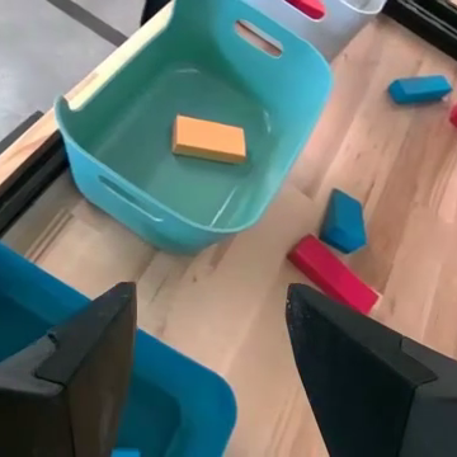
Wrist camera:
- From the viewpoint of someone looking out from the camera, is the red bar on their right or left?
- Right
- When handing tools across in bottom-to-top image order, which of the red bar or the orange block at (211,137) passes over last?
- The orange block
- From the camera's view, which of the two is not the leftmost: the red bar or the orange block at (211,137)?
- The red bar
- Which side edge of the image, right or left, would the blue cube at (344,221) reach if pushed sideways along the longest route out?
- Left
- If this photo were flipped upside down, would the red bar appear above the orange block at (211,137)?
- Yes
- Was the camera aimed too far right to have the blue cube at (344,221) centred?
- No
